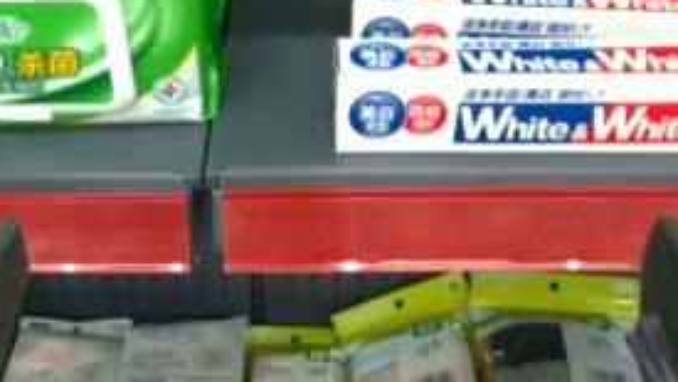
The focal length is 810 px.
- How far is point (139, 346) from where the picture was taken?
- Roughly 774 millimetres.
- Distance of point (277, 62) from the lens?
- Its depth is about 467 millimetres.
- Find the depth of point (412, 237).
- The camera is 378 millimetres from point (412, 237).
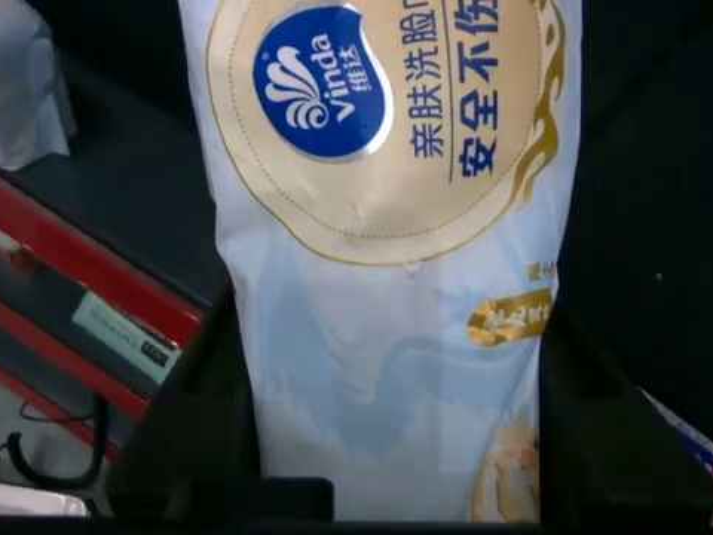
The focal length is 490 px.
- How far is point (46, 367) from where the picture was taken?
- Roughly 1034 millimetres.
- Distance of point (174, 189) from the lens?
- Its depth is about 396 millimetres.
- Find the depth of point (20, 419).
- The camera is 1070 millimetres from point (20, 419).
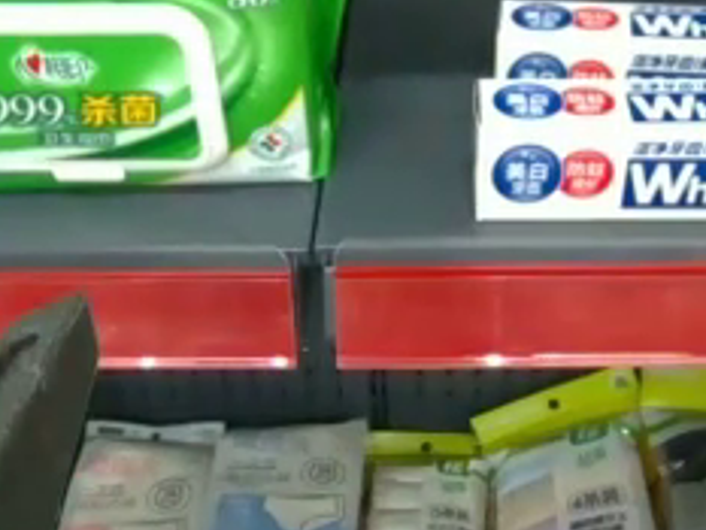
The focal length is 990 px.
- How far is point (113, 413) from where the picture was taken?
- Roughly 840 millimetres.
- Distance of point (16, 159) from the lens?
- Its depth is about 407 millimetres.
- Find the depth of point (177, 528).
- The camera is 744 millimetres from point (177, 528).
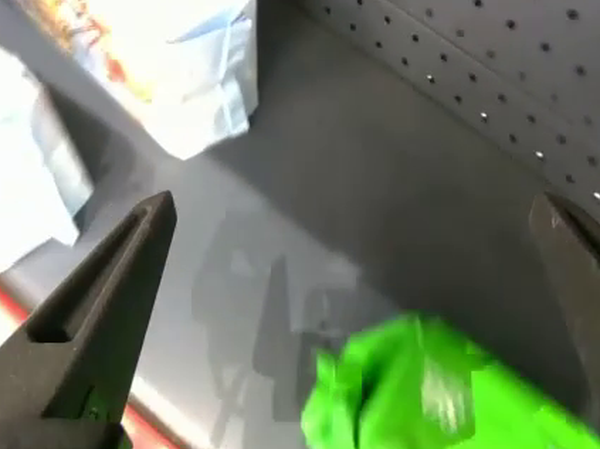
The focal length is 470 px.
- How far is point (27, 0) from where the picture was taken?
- Roughly 309 millimetres.
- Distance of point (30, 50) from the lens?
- Its depth is about 332 millimetres.
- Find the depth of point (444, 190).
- The camera is 340 millimetres from point (444, 190).
